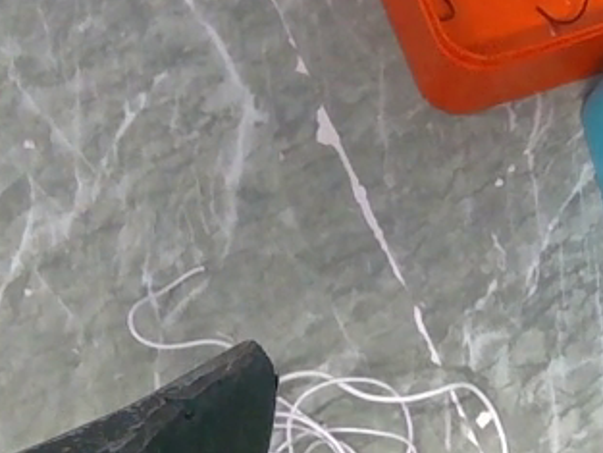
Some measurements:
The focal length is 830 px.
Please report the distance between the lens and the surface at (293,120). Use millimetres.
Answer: 433 mm
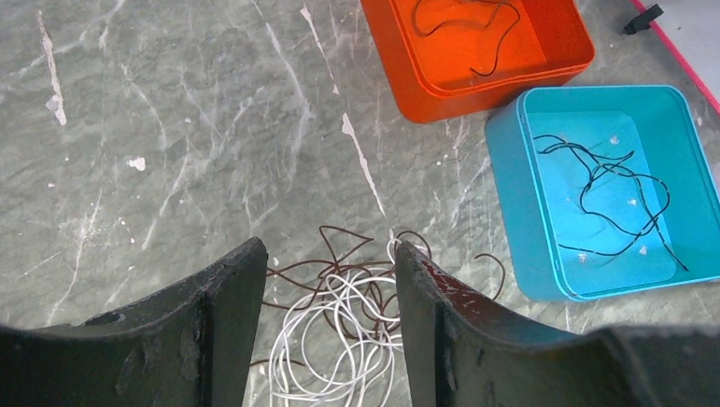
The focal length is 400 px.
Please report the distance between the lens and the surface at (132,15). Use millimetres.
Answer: 342 mm
